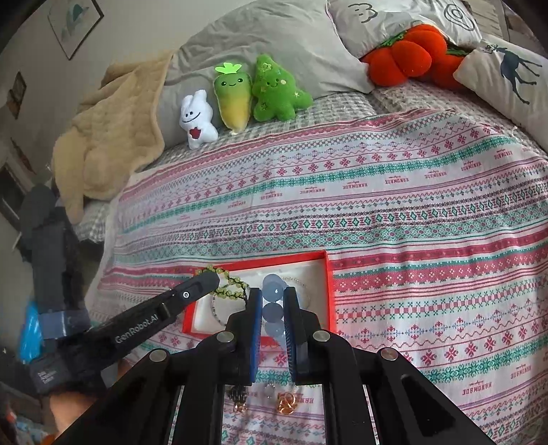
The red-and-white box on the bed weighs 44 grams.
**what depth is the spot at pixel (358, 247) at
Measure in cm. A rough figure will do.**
27 centimetres

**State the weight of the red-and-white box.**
44 grams

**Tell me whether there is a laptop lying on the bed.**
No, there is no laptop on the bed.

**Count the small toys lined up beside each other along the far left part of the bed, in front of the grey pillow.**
There are three small toys lined up there.

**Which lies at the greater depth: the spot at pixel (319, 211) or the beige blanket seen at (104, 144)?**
the beige blanket seen at (104, 144)

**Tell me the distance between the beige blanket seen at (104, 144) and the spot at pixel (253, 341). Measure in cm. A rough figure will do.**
108 centimetres

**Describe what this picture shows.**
Black gripper parts reach over a bed with a striped, patterned cover, where a red-and-white box and some jewelry-like items lie near the gripper and plush toys and pillows sit farther back.

